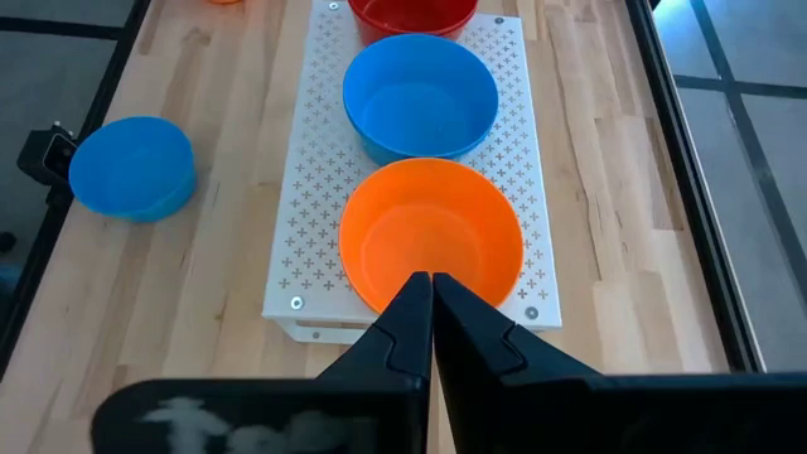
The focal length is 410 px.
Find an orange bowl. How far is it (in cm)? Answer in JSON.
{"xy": [430, 221], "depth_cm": 29.5}
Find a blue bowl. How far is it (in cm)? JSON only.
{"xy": [133, 175], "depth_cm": 45.9}
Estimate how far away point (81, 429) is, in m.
0.362
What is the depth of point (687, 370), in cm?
43.0
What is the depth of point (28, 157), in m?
0.406
